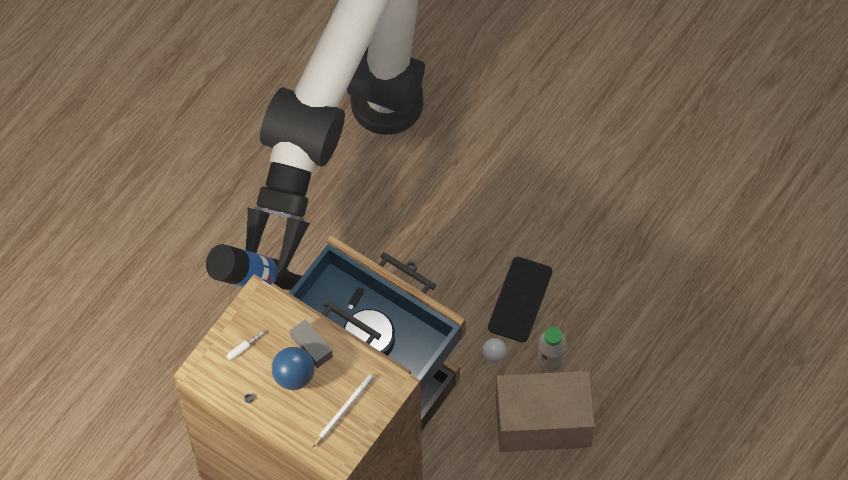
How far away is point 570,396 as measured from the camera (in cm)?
408.8

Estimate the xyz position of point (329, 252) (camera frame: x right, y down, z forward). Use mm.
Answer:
(-156, 21, 3963)

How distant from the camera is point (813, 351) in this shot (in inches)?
166.48

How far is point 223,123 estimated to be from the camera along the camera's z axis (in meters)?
4.435

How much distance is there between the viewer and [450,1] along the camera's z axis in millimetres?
4546

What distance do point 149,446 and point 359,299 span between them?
1.604 feet

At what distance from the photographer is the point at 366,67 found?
14.169ft

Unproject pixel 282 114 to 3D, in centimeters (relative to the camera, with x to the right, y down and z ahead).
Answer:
(-23.5, -20.8, 398.5)

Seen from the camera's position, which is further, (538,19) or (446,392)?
(538,19)

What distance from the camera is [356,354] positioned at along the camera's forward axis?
147.45 inches

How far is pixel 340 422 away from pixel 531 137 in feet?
3.020

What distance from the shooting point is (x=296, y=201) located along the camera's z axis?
157.07 inches

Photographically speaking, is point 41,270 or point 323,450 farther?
point 41,270

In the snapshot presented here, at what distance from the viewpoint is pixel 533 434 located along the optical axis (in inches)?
160.68

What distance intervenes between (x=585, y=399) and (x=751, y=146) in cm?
63.7

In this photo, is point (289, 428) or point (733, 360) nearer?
point (289, 428)

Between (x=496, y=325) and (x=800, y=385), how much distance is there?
0.542 meters
